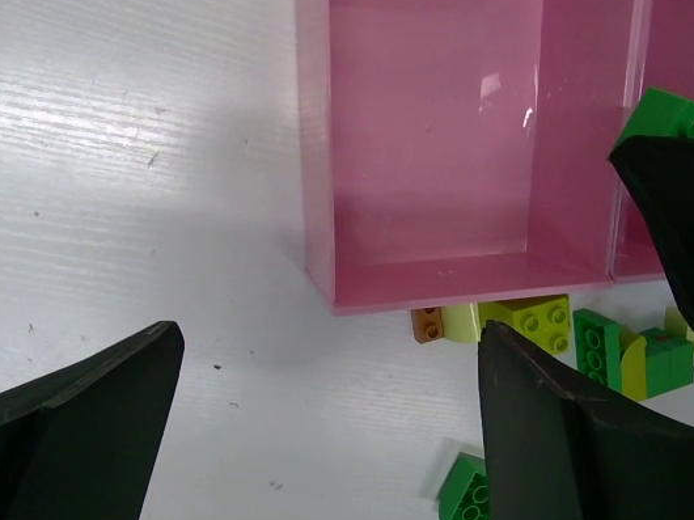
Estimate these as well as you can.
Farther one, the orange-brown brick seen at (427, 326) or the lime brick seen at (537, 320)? orange-brown brick
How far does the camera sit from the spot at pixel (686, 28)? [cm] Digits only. 29.9
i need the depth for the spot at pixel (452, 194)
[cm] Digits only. 31.2
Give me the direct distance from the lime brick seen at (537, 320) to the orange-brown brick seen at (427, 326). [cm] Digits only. 7.2
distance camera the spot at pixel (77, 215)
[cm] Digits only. 26.3
